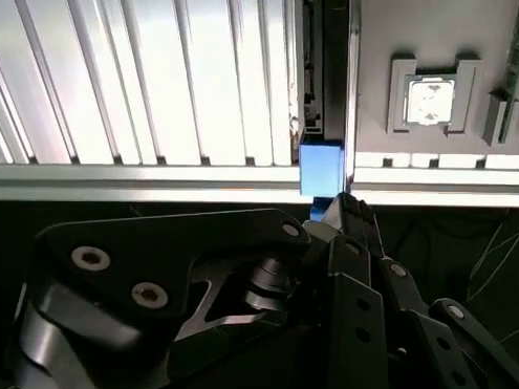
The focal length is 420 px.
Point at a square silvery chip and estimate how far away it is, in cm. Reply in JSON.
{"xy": [429, 93], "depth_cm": 30.6}
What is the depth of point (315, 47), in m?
0.17
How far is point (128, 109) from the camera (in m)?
0.34
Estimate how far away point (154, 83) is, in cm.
33.0
